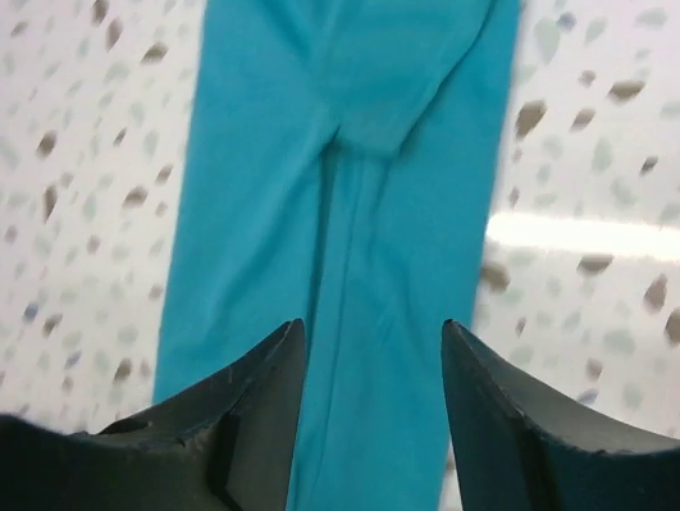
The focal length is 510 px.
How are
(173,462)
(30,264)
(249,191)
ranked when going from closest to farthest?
(173,462)
(249,191)
(30,264)

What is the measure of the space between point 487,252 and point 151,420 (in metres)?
0.27

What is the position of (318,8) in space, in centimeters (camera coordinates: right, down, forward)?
(-1.4, -16.4, 34.0)

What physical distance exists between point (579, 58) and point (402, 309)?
0.629 feet

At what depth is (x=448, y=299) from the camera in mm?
319

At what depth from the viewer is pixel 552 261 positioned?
307 mm

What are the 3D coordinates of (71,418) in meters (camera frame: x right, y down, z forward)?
(-0.213, 0.129, 0.407)

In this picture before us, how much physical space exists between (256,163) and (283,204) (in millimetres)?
37

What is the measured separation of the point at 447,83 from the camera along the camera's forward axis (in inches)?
12.58

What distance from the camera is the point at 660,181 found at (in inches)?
11.44

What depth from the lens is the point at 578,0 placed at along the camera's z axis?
0.30 metres

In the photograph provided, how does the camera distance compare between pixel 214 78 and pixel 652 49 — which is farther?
pixel 214 78

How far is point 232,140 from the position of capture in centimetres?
36.1

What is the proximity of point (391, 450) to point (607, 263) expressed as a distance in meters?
0.18

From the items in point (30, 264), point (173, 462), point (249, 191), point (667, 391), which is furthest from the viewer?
point (30, 264)

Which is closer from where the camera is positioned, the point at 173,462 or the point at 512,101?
the point at 173,462

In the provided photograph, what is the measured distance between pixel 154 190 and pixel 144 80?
8.3 centimetres

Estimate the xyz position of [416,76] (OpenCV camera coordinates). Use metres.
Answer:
(0.049, -0.113, 0.319)

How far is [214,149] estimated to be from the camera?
366 mm

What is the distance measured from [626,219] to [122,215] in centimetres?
35.4

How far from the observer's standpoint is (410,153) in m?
0.33

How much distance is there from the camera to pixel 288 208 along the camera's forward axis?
34.4 cm

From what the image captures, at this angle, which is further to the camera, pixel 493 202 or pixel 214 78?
pixel 214 78
